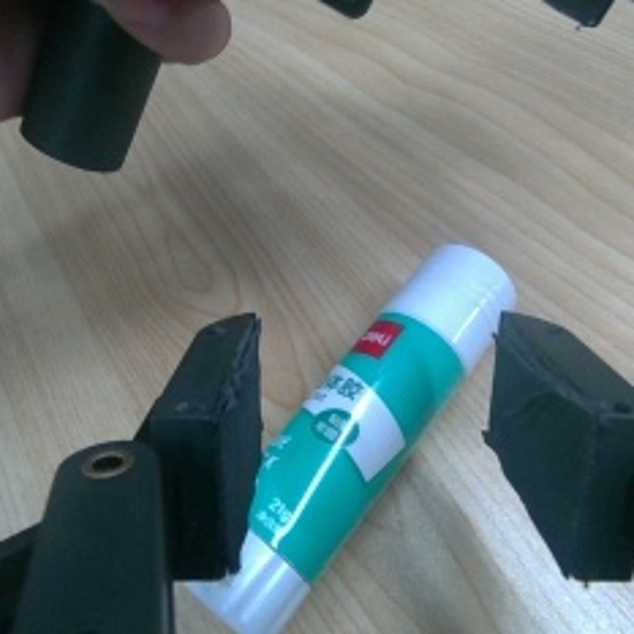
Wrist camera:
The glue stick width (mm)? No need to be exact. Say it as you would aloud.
twenty-three millimetres

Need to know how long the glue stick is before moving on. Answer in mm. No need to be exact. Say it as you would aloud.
ninety-seven millimetres

